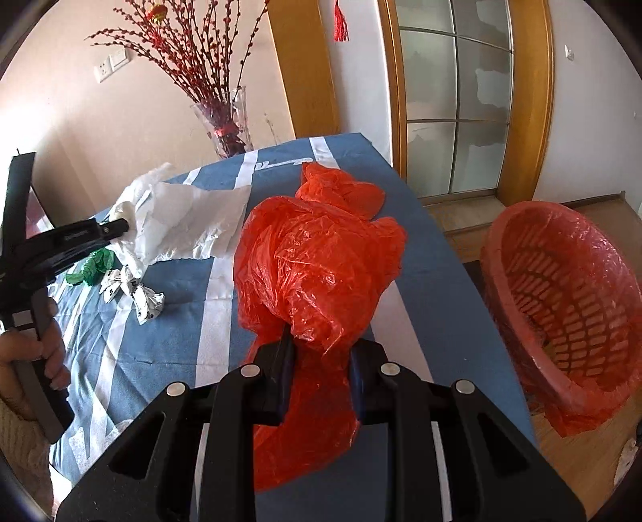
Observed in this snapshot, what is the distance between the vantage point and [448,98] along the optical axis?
0.981m

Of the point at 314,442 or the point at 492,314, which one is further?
the point at 492,314

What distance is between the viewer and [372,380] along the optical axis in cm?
7.4

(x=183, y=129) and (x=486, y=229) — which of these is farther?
(x=486, y=229)

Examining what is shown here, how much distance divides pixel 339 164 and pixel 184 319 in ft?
0.963

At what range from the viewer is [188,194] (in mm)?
273

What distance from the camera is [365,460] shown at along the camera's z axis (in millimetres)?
105

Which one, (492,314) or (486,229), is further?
(486,229)

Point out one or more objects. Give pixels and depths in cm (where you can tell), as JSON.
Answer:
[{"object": "red basket", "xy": [562, 305]}, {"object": "crumpled red bag", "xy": [317, 265], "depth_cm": 10.0}]

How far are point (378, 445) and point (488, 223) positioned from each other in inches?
62.65

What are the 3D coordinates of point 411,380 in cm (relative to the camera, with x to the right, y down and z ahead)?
(2.9, 3.8, 6.8)

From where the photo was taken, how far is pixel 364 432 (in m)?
0.118

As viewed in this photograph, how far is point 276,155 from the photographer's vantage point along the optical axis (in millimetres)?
419

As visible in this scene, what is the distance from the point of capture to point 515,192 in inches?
47.91

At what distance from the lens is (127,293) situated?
0.713 ft

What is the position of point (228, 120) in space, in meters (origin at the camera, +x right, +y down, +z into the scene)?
(-0.206, -0.317, 0.466)

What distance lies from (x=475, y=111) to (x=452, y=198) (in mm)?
610

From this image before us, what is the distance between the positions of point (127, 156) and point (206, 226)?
88.1 cm
